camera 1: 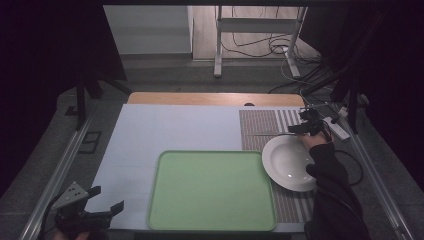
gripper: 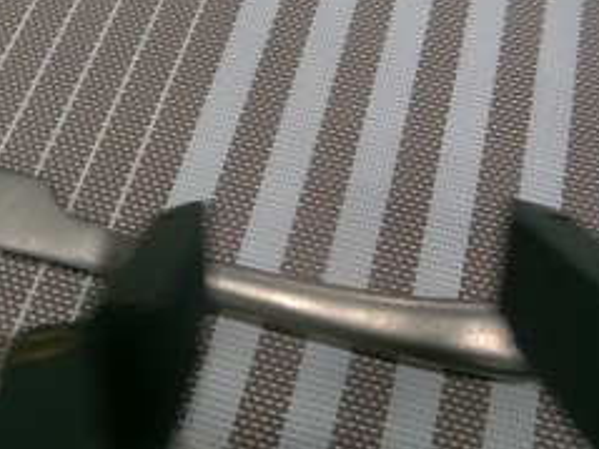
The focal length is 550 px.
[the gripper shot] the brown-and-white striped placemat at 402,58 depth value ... 15.9 cm.
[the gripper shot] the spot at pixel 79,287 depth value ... 13.8 cm.
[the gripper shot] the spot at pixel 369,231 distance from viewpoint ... 14.2 cm.
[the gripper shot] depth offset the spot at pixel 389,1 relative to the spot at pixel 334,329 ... 3.3 cm.
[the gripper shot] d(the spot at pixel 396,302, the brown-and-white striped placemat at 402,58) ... 7.2 cm.
